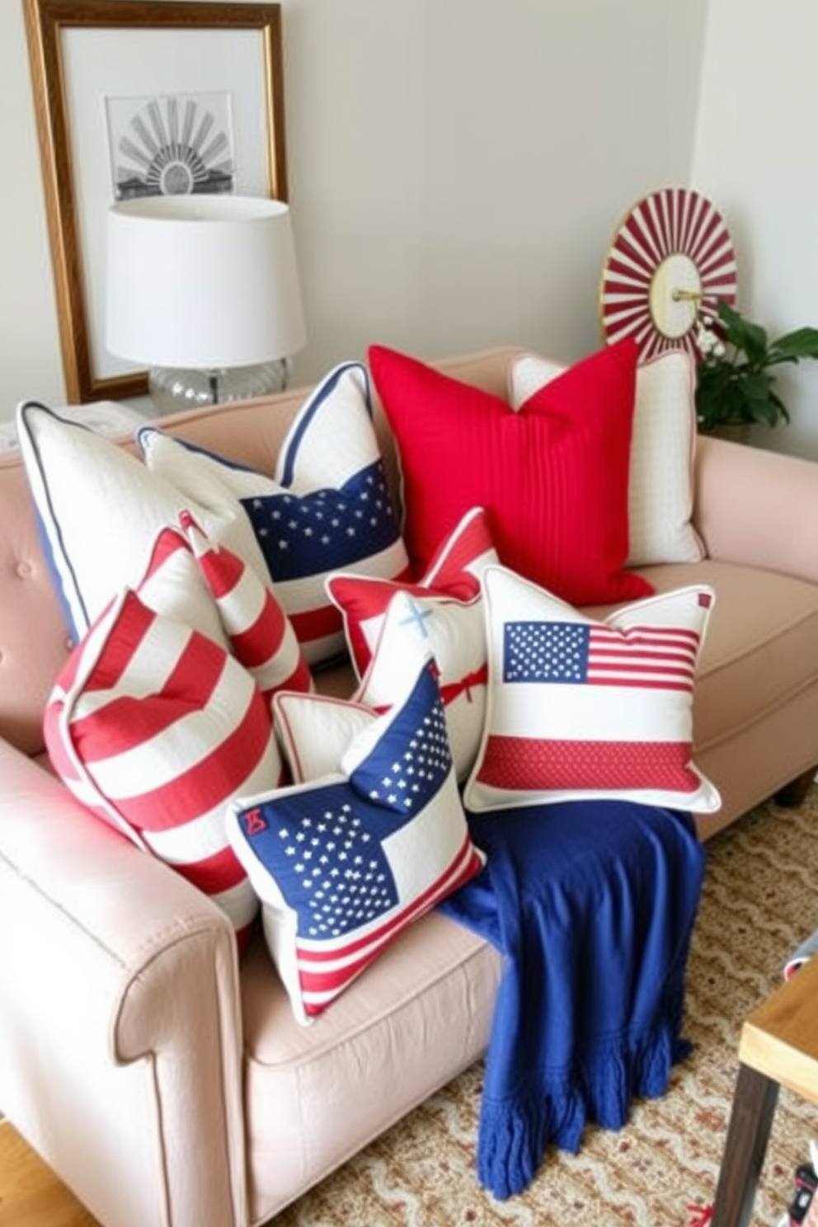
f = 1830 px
The physical width of the red throw pillow near (521,469) comes out to fifty-six centimetres.
The physical length of the american flag pillow near (356,849) comes to roughly forty-five centimetres.
The longest visible dimension of the striped red and white pillow near (165,744) is forty-seven centimetres.
The striped red and white pillow near (165,744) sits two hundred thirty-nine centimetres from the camera.
The image puts the navy blue throw blanket at a depth of two hundred seventy-three centimetres.
